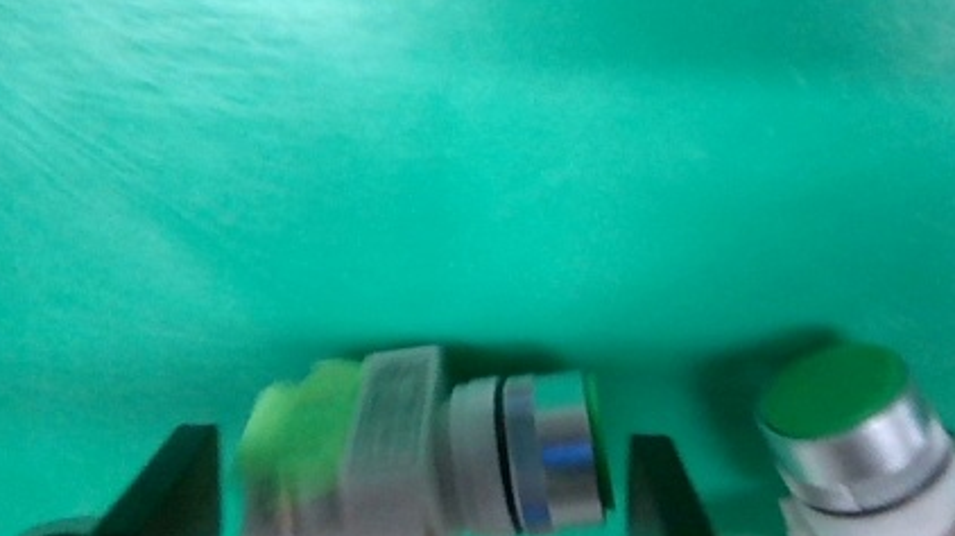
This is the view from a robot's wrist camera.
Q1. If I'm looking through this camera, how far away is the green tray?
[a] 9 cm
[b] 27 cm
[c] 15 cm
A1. c

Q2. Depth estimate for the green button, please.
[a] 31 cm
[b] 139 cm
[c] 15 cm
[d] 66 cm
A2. c

